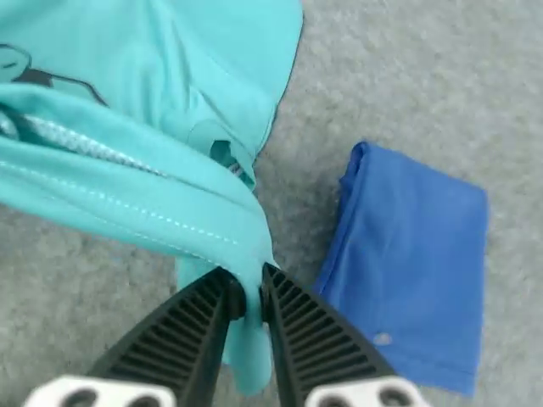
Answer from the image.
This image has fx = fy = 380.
Could you estimate how far pixel (436,133) is from the camera? A rough figure will do.
Answer:
35 cm from the camera.
What's the spatial distance between pixel (450,217) and pixel (264,44)? A rough figure will do.
Answer:
About 21 cm, straight-line.
Pixel (137,310) or pixel (293,102): which one is farther away from the camera?
Answer:
That's pixel (293,102).
Estimate the camera's range to pixel (264,44). A rough figure will do.
Answer:
I'd say 31 cm.
